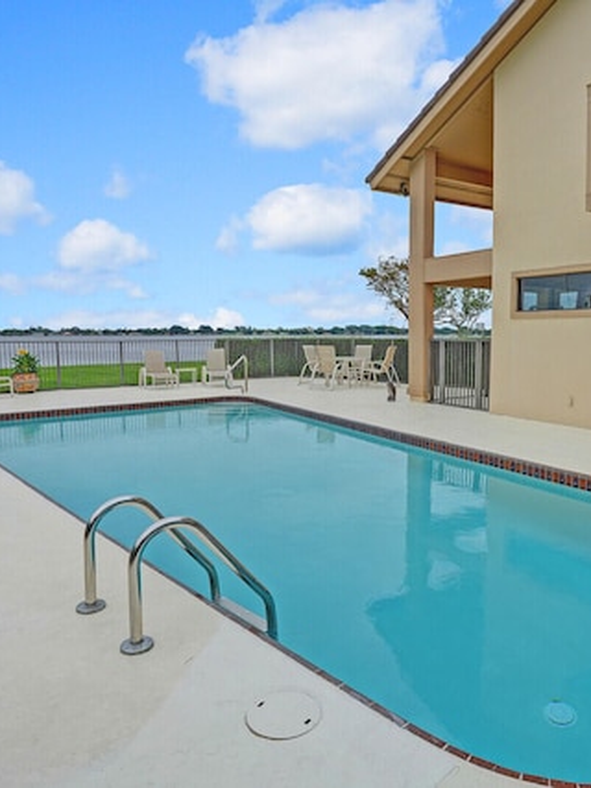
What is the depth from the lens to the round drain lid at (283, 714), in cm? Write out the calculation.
Edge pixels: (245, 724), (320, 706)
Physical size across the line of sight: about 28.5 cm
Size in pixels = sqrt((320 - 245)^2 + (724 - 706)^2) = 77 px
Focal length: about 630 px
Distance from the camera = focal length * physical size / size in pixels = 630 * 28.5 / 77 = 233.2 cm
